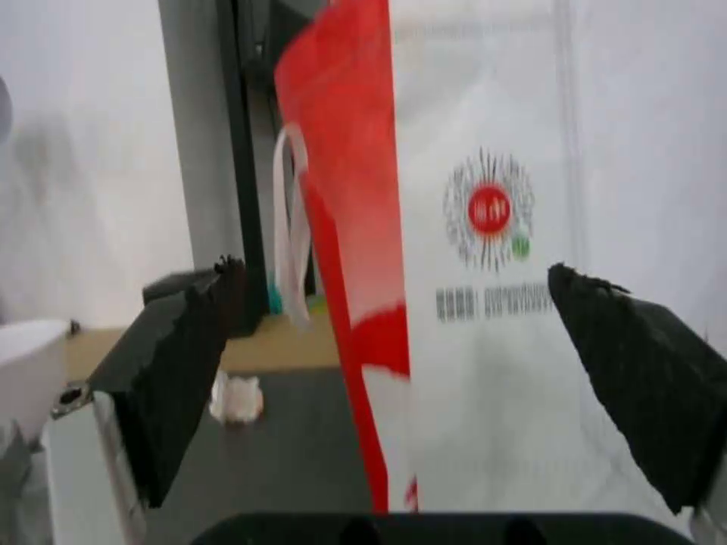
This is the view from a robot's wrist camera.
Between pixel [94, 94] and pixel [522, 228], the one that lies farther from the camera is pixel [94, 94].
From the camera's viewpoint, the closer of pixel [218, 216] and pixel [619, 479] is pixel [619, 479].
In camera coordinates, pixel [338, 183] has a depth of 21.5 cm.
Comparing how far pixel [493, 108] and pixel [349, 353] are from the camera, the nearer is pixel [493, 108].
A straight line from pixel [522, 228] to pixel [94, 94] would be 97.2 cm long.
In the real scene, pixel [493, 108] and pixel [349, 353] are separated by 13.3 cm, point to point.
